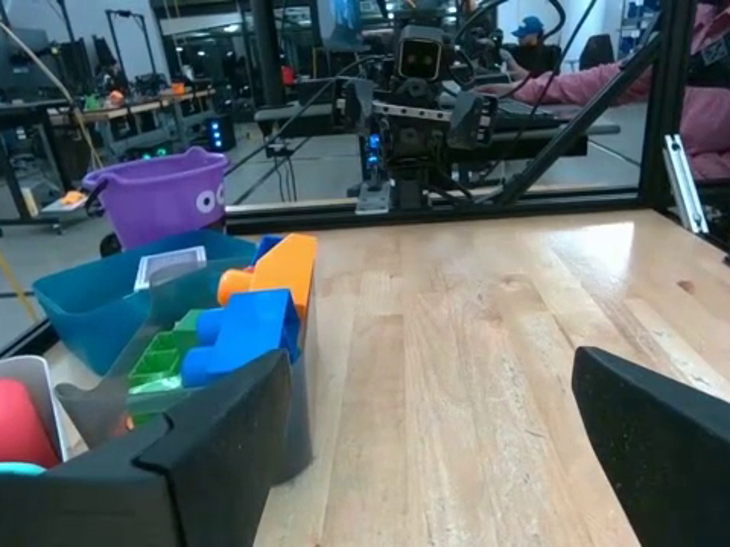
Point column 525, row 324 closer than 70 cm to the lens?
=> Yes.
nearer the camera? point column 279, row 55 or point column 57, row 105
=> point column 279, row 55
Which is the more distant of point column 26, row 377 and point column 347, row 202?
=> point column 347, row 202
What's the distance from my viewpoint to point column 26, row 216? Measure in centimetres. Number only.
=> 413
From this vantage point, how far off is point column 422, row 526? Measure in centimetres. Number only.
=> 27
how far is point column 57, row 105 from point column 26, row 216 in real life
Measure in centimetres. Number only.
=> 97
